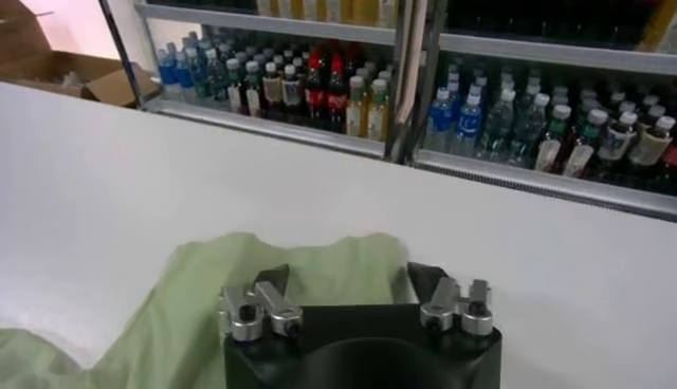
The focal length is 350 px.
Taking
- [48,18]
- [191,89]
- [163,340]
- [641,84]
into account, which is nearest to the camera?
[163,340]

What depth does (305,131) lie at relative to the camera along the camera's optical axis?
3.703 feet

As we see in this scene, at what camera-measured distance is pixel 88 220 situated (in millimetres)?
261

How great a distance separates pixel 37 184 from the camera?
293 mm

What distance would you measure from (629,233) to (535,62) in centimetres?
95.7

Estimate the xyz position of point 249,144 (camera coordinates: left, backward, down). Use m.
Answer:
(0.090, -0.337, -0.052)

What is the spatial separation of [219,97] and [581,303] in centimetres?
125.5

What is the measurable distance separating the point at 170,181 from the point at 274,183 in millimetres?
89

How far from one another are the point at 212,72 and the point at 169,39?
0.967 meters

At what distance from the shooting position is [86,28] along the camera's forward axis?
2081mm

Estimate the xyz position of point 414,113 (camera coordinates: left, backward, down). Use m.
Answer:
(-0.205, -1.002, -0.243)

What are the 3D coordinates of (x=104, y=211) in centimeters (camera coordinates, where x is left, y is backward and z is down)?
(18.3, -26.7, 1.0)

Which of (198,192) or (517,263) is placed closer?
(517,263)

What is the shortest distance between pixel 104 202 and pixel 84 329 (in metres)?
0.115

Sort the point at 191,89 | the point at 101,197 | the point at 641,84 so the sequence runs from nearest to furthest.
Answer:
the point at 101,197 < the point at 641,84 < the point at 191,89

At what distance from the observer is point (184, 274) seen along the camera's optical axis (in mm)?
216

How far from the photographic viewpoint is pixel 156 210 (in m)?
0.267

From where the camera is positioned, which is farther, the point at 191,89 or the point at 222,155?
the point at 191,89

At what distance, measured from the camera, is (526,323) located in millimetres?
196

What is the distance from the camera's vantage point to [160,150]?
330 millimetres

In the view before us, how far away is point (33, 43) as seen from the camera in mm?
2117

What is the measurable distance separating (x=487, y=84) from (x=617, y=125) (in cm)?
34.1

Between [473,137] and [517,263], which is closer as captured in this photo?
[517,263]
